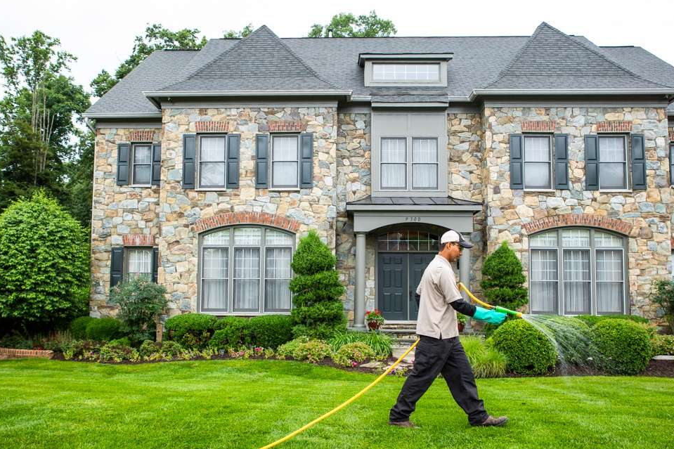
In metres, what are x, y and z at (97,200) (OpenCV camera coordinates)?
(-6.68, -0.66, 15.28)

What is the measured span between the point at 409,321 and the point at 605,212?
5662 mm

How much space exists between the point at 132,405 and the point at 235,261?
25.5 ft

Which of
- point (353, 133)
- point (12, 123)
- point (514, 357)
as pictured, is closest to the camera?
point (514, 357)

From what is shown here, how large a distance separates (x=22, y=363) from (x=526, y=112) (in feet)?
43.2

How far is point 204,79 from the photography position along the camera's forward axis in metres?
14.4

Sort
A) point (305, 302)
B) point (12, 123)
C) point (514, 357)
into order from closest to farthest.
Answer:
1. point (514, 357)
2. point (305, 302)
3. point (12, 123)

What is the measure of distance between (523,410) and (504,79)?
1032cm

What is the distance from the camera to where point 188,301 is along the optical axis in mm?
13780

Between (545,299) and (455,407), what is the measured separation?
338 inches

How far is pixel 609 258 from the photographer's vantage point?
548 inches

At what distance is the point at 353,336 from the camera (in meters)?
12.2

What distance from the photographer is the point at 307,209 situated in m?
13.9

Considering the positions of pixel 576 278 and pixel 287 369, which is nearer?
pixel 287 369

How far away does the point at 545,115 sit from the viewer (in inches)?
560

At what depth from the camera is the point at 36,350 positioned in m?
12.7

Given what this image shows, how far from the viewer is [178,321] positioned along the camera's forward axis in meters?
12.8

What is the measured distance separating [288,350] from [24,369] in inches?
202

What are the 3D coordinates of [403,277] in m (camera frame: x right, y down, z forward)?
(1.75, 1.40, 14.49)

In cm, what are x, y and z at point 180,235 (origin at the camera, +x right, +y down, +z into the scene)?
(-400, 29, 1399)

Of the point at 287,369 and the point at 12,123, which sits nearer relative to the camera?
the point at 287,369

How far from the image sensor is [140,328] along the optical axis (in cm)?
1327

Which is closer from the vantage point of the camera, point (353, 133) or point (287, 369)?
point (287, 369)
